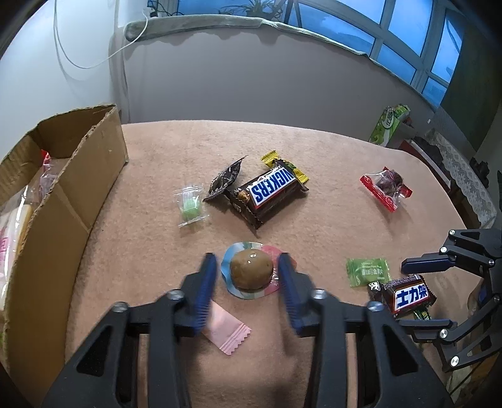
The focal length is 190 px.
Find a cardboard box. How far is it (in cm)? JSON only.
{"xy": [89, 136], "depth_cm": 9.6}
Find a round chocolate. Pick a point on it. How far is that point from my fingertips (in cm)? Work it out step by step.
Where the fingertips would meet: at (247, 259), depth ≈ 13.1 cm
Round chocolate: at (251, 268), depth ≈ 11.1 cm
Forward = object depth − fingertip depth = 11.1 − 13.1 = -2.0 cm
Right of the fingertips ≈ 0.3 cm
Down from the fingertips ≈ 0.1 cm
Straight-line distance = √(forward² + right² + down²) = √((-2.0)² + 0.3² + 0.1²) = 2.0 cm
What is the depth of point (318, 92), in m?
0.595
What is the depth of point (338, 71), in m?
0.519
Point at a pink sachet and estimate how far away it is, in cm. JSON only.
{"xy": [223, 329], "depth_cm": 9.8}
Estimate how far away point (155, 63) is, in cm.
43.1
